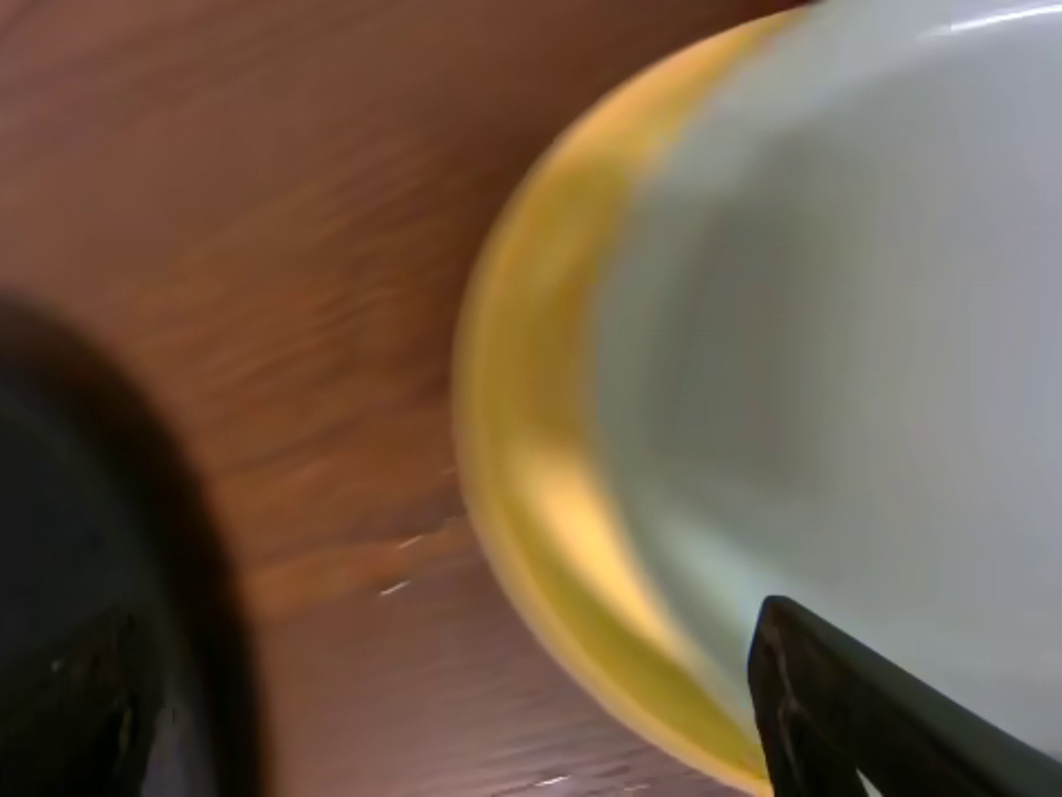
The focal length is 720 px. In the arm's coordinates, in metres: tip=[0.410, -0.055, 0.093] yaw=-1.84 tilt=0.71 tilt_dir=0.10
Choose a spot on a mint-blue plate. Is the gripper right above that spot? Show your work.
Mint-blue plate: at (945, 353)
Going straight down, the gripper lands at: (550, 616)
Gap right in the picture ≈ 0.094 m
Gap up in the picture ≈ 0.061 m
Picture right, in the arm's axes = (cos(yaw), sin(yaw)) = (cos(-1.84), sin(-1.84)) = (-0.266, -0.964)
Picture up, in the arm's axes = (-sin(yaw), cos(yaw)) = (0.964, -0.266)
Move = gap right * picture right + gap up * picture up = 0.094 * (-0.266, -0.964) + 0.061 * (0.964, -0.266) = (0.034, -0.107) m
Goal = tip + move = (0.410, -0.055) + (0.034, -0.107) = (0.444, -0.162) m
Distance to move = sqrt(0.034^2 + (-0.107)^2) = 0.112 m
Lined up (within 0.02 m)? 0.112 >= 0.02, so no
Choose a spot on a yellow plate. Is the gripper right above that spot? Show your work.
Yellow plate: at (521, 443)
Going straight down, the gripper lands at: (550, 616)
Gap right in the picture ≈ -0.007 m
Gap up in the picture ≈ 0.042 m
Picture right, in the arm's axes = (cos(yaw), sin(yaw)) = (cos(-1.84), sin(-1.84)) = (-0.266, -0.964)
Picture up, in the arm's axes = (-sin(yaw), cos(yaw)) = (0.964, -0.266)
Move = gap right * picture right + gap up * picture up = -0.007 * (-0.266, -0.964) + 0.042 * (0.964, -0.266) = (0.042, -0.004) m
Goal = tip + move = (0.410, -0.055) + (0.042, -0.004) = (0.452, -0.059) m
Distance to move = sqrt(0.042^2 + (-0.004)^2) = 0.042 m
Lined up (within 0.02 m)? 0.042 >= 0.02, so no
